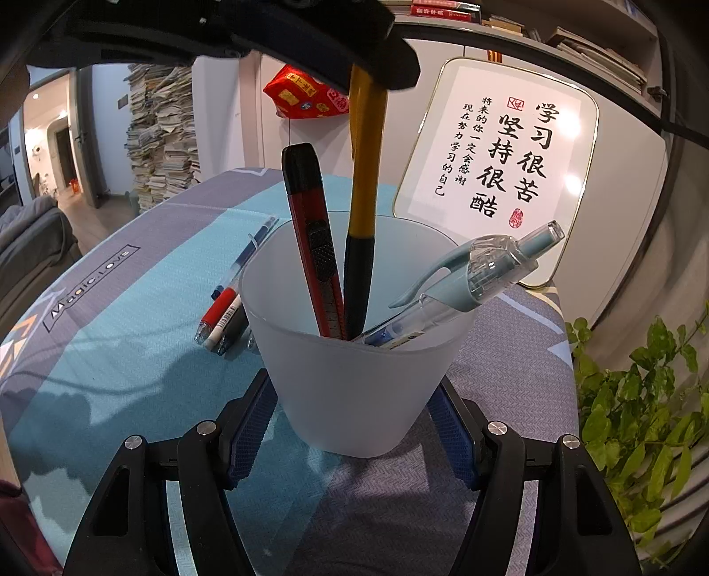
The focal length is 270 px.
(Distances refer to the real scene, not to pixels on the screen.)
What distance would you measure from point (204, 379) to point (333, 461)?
9.3 cm

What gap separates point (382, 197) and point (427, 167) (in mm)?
109

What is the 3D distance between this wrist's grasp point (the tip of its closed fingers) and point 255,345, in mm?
79

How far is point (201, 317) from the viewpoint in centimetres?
18.7

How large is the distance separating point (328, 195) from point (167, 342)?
0.940 ft

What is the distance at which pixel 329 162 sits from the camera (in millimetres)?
637

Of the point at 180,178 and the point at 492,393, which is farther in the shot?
the point at 180,178

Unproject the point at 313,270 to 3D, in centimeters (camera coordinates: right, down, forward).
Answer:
(-1.3, -1.1, 9.1)

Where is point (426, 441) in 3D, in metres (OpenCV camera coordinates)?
(0.040, 0.074, 0.128)

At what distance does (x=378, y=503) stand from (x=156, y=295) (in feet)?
0.776

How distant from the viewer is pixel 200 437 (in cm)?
6.7

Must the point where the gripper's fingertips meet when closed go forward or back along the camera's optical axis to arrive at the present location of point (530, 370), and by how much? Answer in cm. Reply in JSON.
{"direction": "forward", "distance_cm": 3.3}

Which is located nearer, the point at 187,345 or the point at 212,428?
the point at 212,428

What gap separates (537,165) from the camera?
19.9 cm

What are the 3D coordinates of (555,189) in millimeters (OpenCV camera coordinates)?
(198, -110, 194)

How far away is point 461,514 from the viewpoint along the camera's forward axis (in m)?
0.096

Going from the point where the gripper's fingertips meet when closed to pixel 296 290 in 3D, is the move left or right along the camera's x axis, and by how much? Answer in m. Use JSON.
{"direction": "left", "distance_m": 0.026}

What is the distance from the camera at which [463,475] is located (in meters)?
0.068

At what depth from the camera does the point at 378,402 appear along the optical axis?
0.081 metres

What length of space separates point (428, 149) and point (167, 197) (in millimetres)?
1339

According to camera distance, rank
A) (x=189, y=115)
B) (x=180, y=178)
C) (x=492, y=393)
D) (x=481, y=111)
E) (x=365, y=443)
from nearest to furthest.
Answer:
(x=365, y=443), (x=492, y=393), (x=481, y=111), (x=189, y=115), (x=180, y=178)

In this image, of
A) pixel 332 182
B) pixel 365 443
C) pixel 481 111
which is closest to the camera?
pixel 365 443

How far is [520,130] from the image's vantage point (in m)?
0.200

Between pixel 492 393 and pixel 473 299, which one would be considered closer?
pixel 473 299

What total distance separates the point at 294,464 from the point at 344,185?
1.266 ft

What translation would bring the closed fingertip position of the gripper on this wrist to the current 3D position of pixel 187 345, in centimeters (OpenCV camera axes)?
(-11.8, -0.7, 3.8)

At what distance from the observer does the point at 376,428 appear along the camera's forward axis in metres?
0.095
